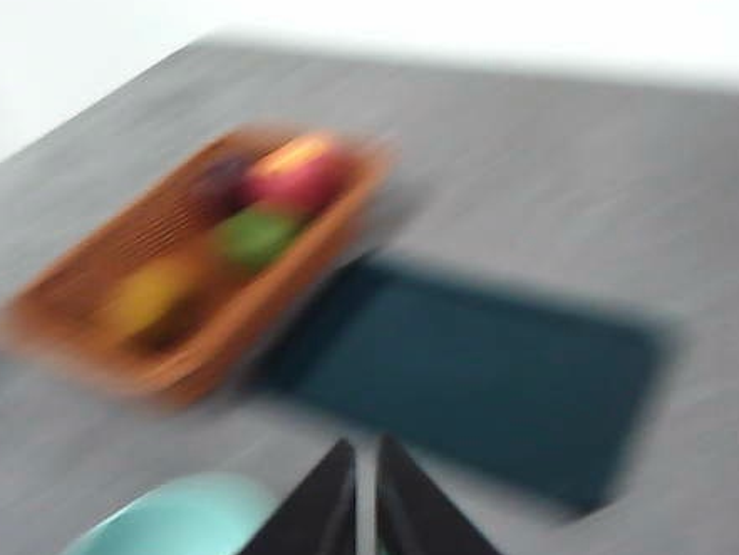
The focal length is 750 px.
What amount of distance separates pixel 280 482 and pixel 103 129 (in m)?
0.606

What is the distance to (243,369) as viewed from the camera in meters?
0.571

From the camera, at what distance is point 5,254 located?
2.449ft

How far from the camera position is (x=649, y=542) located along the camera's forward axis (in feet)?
1.383

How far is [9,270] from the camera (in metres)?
0.724

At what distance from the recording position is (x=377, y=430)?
505 mm

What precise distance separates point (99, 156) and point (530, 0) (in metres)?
0.513

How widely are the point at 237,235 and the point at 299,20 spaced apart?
486mm

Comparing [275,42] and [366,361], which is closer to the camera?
[366,361]

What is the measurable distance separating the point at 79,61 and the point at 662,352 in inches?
41.90

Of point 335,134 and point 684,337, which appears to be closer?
point 684,337

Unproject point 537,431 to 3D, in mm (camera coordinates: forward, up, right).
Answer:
(485, -99, 107)

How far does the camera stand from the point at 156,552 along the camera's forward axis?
42.5 centimetres

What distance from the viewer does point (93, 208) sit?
2.594ft

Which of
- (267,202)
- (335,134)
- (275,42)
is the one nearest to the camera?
(267,202)

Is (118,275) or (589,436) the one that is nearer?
(589,436)

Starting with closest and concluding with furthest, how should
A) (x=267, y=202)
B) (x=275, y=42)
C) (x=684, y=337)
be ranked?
(x=684, y=337) → (x=267, y=202) → (x=275, y=42)

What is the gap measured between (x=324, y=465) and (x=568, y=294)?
49.9cm

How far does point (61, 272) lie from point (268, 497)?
0.263 meters

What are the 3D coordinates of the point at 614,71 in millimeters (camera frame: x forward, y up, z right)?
(816, 221, 262)

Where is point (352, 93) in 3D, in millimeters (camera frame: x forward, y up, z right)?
(898, 219, -20)

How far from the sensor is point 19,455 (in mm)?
540

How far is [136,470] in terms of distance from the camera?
51.4 centimetres
